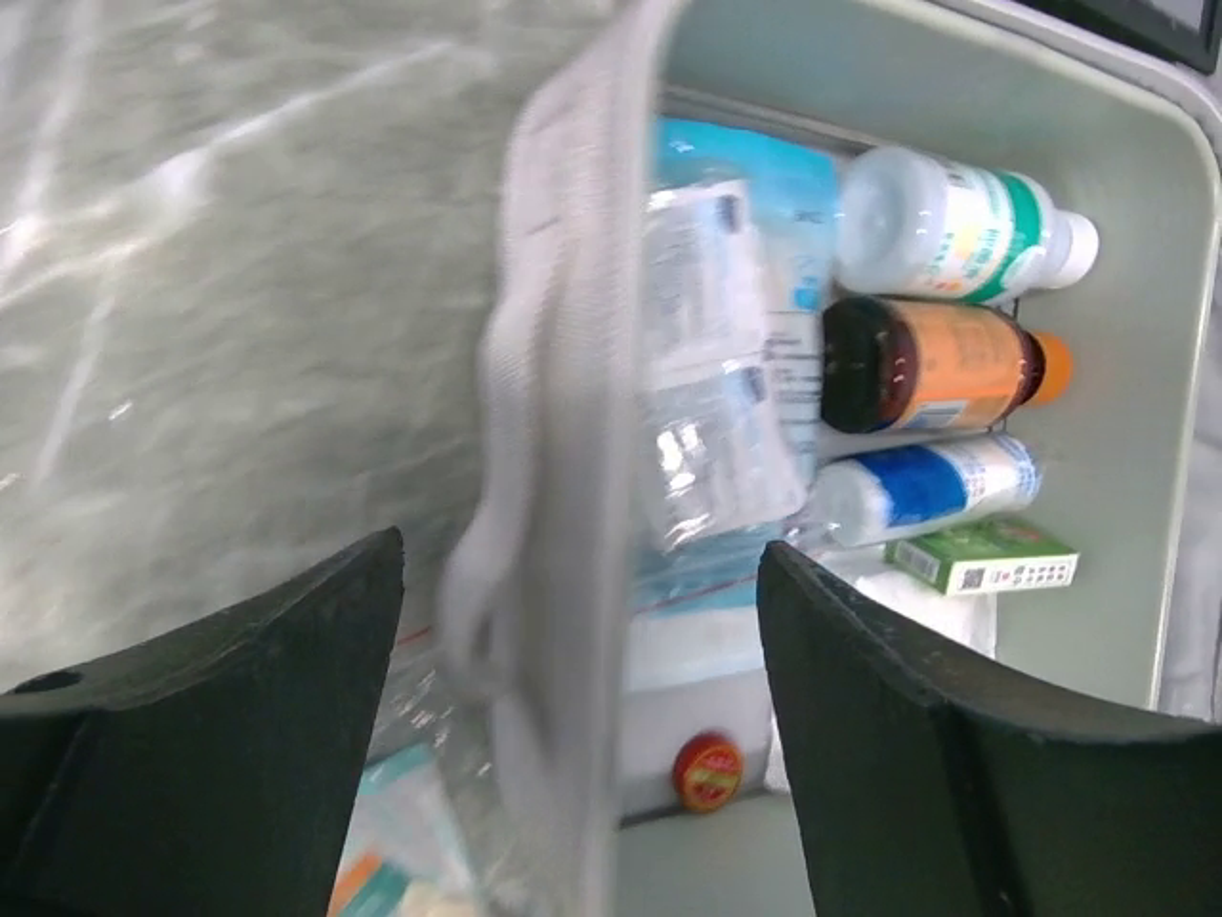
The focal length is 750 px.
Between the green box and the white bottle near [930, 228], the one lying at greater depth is the green box.
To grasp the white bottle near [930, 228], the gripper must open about 4.2 cm.
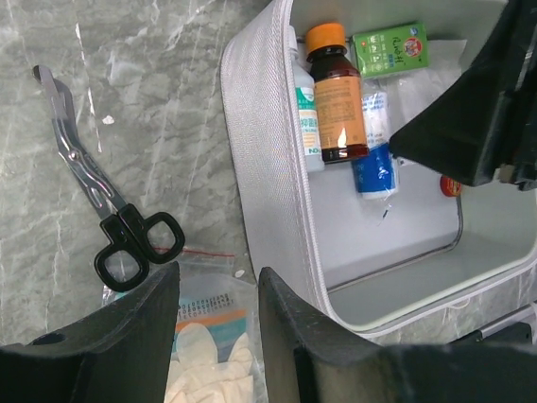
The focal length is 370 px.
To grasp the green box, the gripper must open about 3.5 cm.
